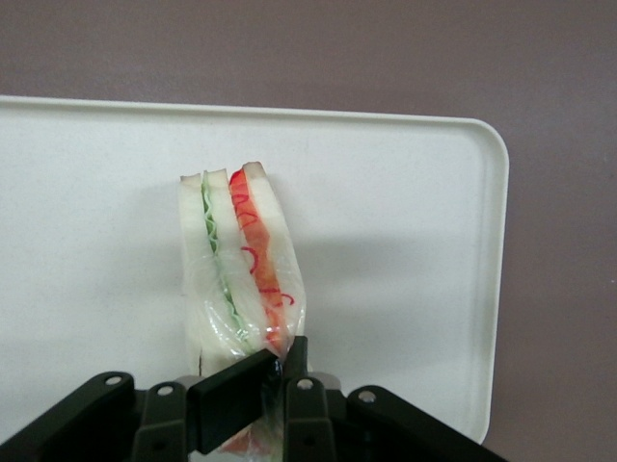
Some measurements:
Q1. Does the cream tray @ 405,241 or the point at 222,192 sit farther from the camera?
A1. The cream tray @ 405,241.

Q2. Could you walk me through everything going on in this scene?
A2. A black robotic gripper reaches in from the bottom and closes around the lower end of a wrapped sandwich with white, green and orange-red layers. Beneath it is a pale tray with rounded corners. The tray rests on a plain brownish surface.

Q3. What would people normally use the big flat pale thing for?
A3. Holding or carrying items

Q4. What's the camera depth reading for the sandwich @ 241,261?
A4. 6.3 in.

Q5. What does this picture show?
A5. A black gripper is at the lower end of a wrapped sandwich over a pale tray on a brownish surface.

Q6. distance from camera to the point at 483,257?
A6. 11.2 in.

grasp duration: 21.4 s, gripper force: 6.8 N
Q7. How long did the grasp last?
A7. The grasp lasted 21.4 s.

